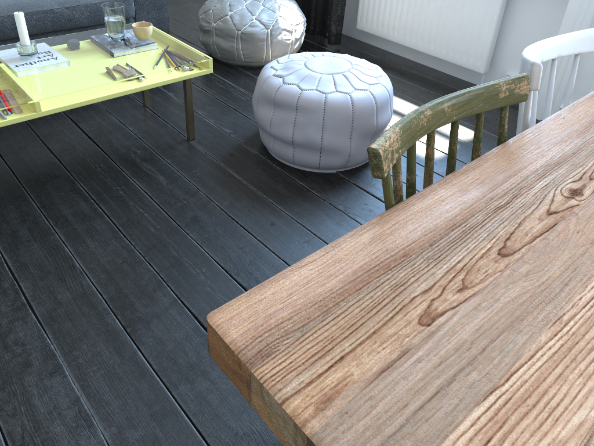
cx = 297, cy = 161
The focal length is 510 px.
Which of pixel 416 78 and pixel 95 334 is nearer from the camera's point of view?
pixel 95 334

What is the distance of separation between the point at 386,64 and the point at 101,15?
174 centimetres

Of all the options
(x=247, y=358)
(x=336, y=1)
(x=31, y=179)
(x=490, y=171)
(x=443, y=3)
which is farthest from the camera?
(x=336, y=1)

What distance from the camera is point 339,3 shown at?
333 centimetres

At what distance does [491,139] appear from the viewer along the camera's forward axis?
2494 millimetres

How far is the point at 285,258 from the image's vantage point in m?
1.71

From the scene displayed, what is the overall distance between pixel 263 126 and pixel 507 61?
1565mm

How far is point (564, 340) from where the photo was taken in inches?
23.0

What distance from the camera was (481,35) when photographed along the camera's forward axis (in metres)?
2.84

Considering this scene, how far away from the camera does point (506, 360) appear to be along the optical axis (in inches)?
21.9

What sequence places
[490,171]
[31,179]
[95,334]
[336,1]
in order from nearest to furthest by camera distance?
[490,171] → [95,334] → [31,179] → [336,1]

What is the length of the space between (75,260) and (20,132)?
0.95 m

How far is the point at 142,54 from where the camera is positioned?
11088mm

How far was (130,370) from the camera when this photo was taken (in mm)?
1325

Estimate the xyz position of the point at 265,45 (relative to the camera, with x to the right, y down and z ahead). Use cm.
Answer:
(-18, -69, 299)

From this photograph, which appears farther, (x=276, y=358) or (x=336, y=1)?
(x=336, y=1)

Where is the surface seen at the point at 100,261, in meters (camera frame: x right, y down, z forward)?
(-0.64, 0.32, 1.66)

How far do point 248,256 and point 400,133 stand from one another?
1.04 meters

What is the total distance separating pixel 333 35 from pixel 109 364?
2.63m

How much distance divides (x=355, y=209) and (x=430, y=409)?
1457mm

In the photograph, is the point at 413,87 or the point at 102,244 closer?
the point at 102,244

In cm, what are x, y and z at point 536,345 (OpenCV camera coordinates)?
(27, 21, 58)

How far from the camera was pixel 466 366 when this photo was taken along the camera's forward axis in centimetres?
55
